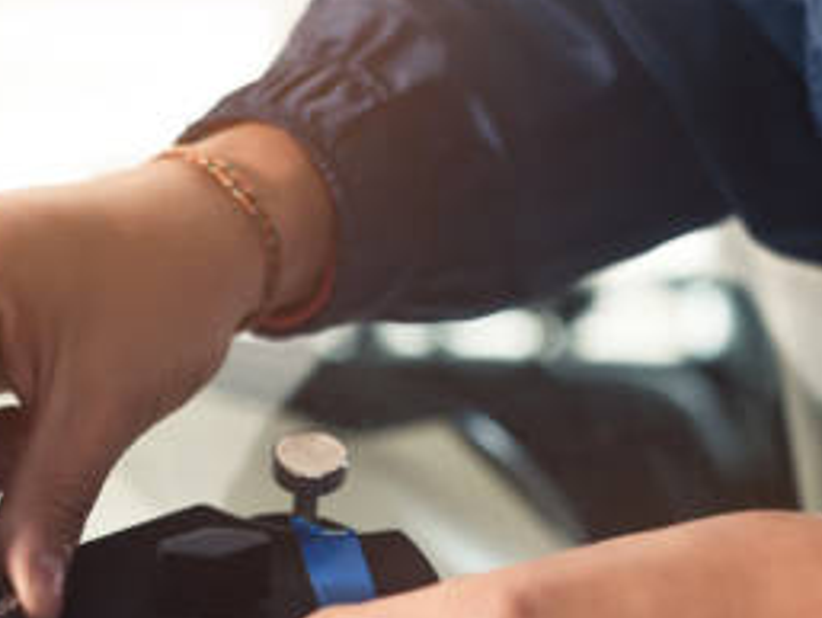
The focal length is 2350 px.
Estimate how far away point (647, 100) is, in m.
0.70
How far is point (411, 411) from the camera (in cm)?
75.2
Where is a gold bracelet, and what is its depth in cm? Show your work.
Pixel: (247, 209)
Edges: (203, 152), (279, 283)
Size in the image = sqrt((279 - 203)^2 + (283 - 152)^2) = 151 px
Physical size ≈ 4.2 cm
Depth = focal length * physical size / size in the image = 2350 * 4.2 / 151 = 65.4 cm
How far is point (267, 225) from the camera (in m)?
0.66
